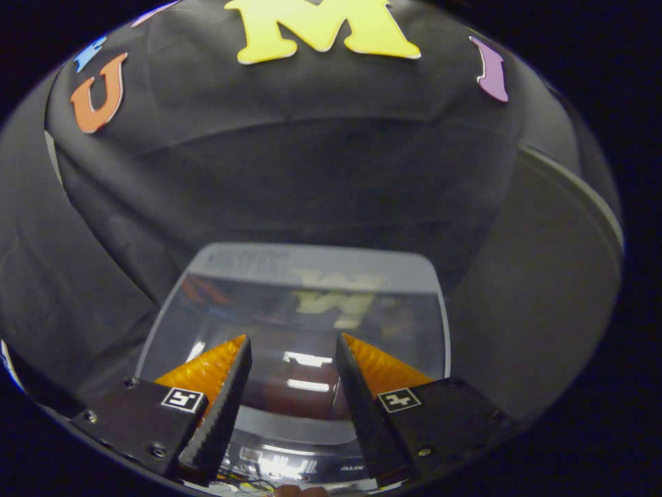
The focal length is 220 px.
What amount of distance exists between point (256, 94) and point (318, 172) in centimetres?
23.3

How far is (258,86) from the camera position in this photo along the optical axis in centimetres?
28.8

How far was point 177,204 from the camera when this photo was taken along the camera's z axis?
0.505 meters

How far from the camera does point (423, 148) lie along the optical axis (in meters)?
0.390

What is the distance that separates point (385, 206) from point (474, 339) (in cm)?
60.8

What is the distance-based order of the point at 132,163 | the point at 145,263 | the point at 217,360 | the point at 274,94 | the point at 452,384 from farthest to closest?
the point at 145,263, the point at 132,163, the point at 274,94, the point at 217,360, the point at 452,384

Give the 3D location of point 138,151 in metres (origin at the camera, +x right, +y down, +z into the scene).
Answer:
(-0.482, -0.300, 0.353)

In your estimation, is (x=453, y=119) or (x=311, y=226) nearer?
(x=453, y=119)

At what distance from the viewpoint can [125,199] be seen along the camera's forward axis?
464 millimetres

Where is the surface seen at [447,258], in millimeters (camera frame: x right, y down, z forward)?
(373, 34, 638)

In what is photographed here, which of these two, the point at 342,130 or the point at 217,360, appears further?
the point at 342,130

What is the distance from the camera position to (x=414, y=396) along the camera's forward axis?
0.219ft

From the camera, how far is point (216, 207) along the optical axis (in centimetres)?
52.0

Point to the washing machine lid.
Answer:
[298,303]

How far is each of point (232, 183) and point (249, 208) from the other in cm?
8.7

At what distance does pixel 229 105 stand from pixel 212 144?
112mm

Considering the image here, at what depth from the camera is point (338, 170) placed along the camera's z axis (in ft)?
1.455

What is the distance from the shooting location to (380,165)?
42.9cm
